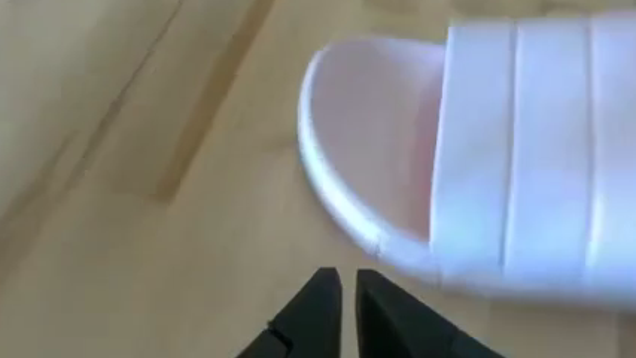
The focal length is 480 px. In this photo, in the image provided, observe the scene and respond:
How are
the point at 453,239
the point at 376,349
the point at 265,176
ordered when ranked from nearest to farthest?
the point at 376,349 < the point at 453,239 < the point at 265,176

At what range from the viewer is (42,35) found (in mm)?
271

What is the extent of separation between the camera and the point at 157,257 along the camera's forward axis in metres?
0.210

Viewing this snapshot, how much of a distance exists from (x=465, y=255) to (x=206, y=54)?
18.2cm

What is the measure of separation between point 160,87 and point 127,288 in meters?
0.112

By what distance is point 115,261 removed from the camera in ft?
0.680

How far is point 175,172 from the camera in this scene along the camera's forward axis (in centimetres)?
23.3

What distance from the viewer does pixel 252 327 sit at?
0.198 meters

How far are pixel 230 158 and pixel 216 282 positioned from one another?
6.4 cm

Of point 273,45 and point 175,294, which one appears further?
point 273,45

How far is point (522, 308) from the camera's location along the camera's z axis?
8.36 inches

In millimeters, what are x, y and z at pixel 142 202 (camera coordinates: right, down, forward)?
(-82, 11, 223)

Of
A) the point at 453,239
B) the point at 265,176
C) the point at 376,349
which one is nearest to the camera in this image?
the point at 376,349

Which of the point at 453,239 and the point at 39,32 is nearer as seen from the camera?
the point at 453,239

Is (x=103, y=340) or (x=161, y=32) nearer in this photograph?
(x=103, y=340)

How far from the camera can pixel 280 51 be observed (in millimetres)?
279

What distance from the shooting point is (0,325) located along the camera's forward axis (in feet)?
0.620

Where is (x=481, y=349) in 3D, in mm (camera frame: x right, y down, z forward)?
(23, 24, 68)

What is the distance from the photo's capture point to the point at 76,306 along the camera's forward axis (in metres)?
0.196

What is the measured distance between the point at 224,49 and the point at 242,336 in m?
0.161

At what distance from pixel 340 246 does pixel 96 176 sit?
12.1 cm

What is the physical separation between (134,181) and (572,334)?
0.210 m

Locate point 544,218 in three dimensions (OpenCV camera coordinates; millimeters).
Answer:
(76, 13, 164)
